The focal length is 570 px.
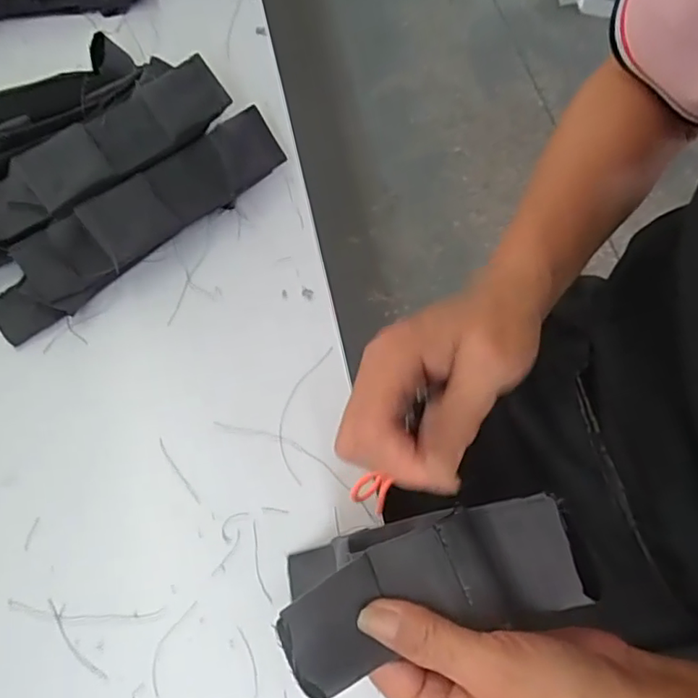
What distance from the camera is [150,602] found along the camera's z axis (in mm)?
323

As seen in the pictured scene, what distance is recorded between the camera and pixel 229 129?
0.417 m

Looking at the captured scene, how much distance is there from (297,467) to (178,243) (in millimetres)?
185

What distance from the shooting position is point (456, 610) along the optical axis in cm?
22.9

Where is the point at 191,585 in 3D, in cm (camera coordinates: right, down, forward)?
(-9.3, 14.0, 32.7)

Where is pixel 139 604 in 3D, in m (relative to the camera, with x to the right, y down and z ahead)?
(-0.123, 0.150, 0.322)

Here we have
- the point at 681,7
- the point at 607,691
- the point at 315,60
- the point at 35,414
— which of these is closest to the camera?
the point at 607,691

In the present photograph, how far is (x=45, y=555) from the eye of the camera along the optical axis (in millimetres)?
329

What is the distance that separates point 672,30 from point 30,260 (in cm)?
39.2

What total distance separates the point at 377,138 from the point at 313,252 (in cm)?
111.5

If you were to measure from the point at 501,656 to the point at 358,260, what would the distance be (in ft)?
3.913

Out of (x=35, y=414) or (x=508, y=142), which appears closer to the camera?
(x=35, y=414)

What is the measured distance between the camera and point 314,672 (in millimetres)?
210

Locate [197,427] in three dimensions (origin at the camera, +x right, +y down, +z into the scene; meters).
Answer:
(-0.100, 0.052, 0.368)

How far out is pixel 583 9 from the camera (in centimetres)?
173.7

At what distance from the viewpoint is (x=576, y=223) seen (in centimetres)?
30.0

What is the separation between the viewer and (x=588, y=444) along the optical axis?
34.3 cm

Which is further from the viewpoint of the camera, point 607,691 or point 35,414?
point 35,414

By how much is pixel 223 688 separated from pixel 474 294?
25.4 centimetres

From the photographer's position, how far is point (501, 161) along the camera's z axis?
1.487 m

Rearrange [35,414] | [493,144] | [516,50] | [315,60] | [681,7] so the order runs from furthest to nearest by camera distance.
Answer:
[516,50], [493,144], [315,60], [35,414], [681,7]

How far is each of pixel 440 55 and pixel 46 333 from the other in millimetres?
1596

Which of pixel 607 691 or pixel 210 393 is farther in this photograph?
pixel 210 393
